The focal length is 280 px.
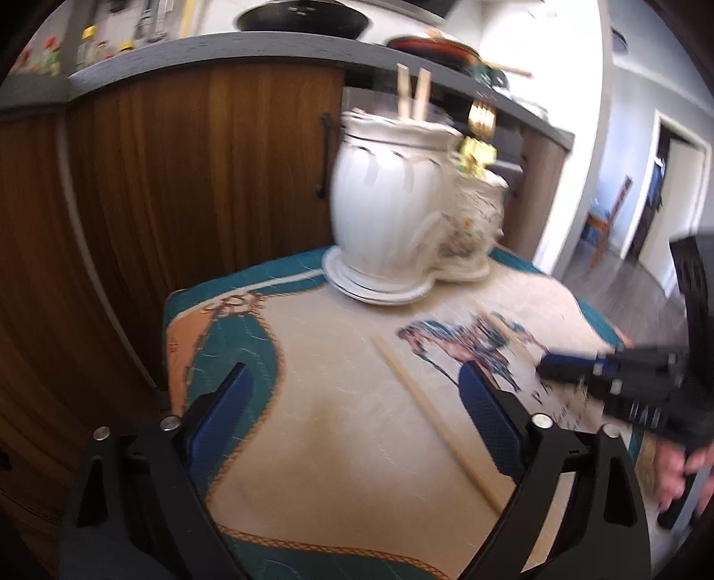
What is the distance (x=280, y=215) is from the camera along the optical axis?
457 millimetres

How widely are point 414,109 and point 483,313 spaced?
0.648 feet

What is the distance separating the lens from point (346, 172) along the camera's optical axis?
0.18m

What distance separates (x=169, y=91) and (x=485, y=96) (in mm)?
622

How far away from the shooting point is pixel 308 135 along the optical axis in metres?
0.40

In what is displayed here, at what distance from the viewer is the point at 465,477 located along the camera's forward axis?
0.12 metres

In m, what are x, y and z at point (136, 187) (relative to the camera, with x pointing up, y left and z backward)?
(0.161, 0.331, -0.300)

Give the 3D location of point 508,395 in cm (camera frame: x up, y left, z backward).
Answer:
(-3.6, -5.5, -8.2)

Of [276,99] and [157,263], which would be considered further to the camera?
[157,263]

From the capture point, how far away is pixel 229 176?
37.4 cm

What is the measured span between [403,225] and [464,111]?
669mm

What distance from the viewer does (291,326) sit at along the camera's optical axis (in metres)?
0.20

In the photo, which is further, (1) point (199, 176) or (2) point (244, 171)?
(2) point (244, 171)

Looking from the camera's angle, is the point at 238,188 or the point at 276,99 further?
the point at 238,188

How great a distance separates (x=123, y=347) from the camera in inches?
15.93

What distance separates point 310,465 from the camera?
12.5 cm

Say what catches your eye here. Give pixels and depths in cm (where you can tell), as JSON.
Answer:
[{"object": "chair", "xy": [611, 218]}, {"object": "holder", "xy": [384, 187], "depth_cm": 16.5}]

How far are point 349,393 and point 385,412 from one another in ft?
0.09
